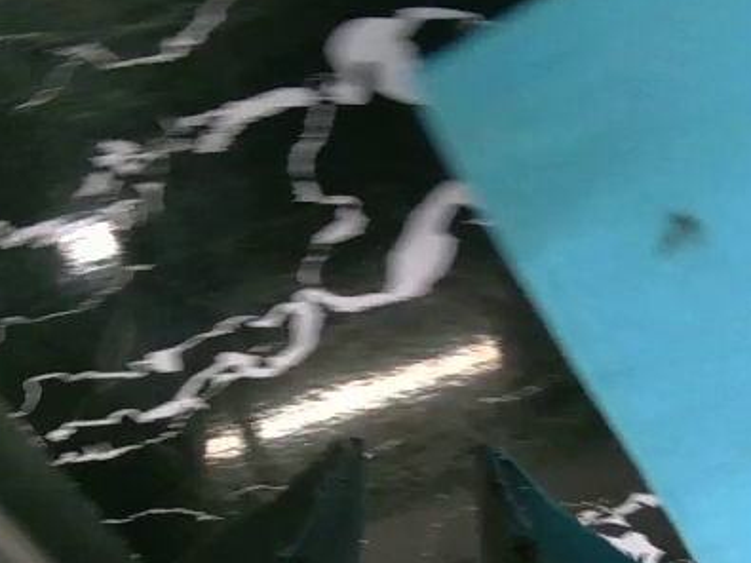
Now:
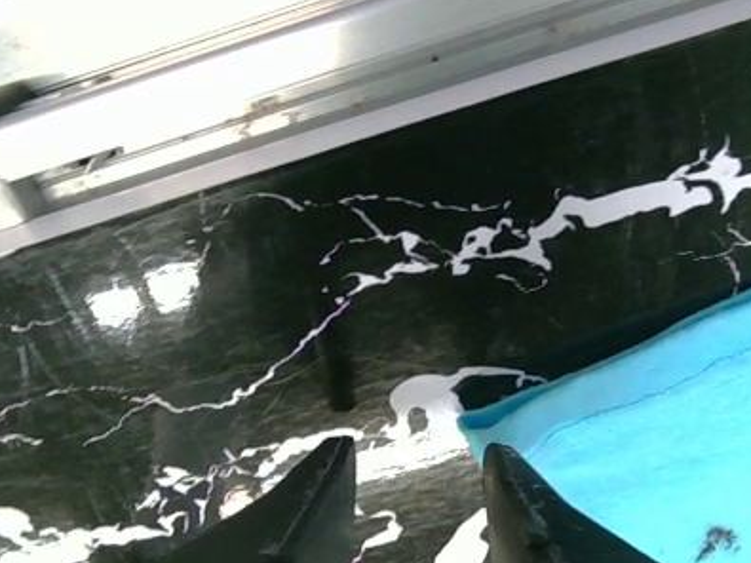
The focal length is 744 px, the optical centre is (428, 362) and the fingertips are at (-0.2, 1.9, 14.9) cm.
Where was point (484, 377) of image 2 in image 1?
[434, 18]
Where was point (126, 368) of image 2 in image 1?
[54, 9]
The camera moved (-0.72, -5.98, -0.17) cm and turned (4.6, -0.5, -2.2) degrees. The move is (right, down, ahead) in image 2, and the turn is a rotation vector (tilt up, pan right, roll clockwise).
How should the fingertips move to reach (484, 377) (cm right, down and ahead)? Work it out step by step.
Same point in image 1: (434, 18)
Lens distortion: small
Without the rotation = (434, 18) rotated by (-4.6, 0.5, 2.2) degrees = (452, 89)
Parallax in y = 89 − 377 = -288 px
Pixels from centre = 89 − 362 = -273 px
Depth = (focal length × move down − pixels from centre × move ahead) / parallax = (744 × (-5.98) − (-273) × (-0.17)) / (-288) = (-4449.12 − 46.41) / (-288) = -4495.53 / (-288) = 15.6 cm
Right of the camera = (x − centre x) × depth / focal length = (484 − 428) × 15.6 / 744 = 1.2 cm
Down from the camera = (y − centre y) × depth / focal length = (377 − 362) × 15.6 / 744 = 0.3 cm
Offset = (right, down, depth) − fingertips = (1.2, 0.3, 15.6) − (-0.2, 1.9, 14.9) = (1.4, -1.6, 0.7) cm
Is that point where the fingertips would close? no
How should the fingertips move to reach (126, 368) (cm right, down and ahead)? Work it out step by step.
Same point in image 1: (54, 9)
Lens distortion: small
Without the rotation = (54, 9) rotated by (-4.6, 0.5, 2.2) degrees = (87, 68)
Parallax in y = 68 − 368 = -300 px
Pixels from centre = 68 − 362 = -294 px
Depth = (focal length × move down − pixels from centre × move ahead) / parallax = (744 × (-5.98) − (-294) × (-0.17)) / (-300) = (-4449.12 − 49.98) / (-300) = -4499.1 / (-300) = 15.0 cm
Right of the camera = (x − centre x) × depth / focal length = (126 − 428) × 15.0 / 744 = -6.1 cm
Down from the camera = (y − centre y) × depth / focal length = (368 − 362) × 15.0 / 744 = 0.1 cm
Offset = (right, down, depth) − fingertips = (-6.1, 0.1, 15.0) − (-0.2, 1.9, 14.9) = (-5.9, -1.8, 0.1) cm
Is that point where the fingertips would close? no
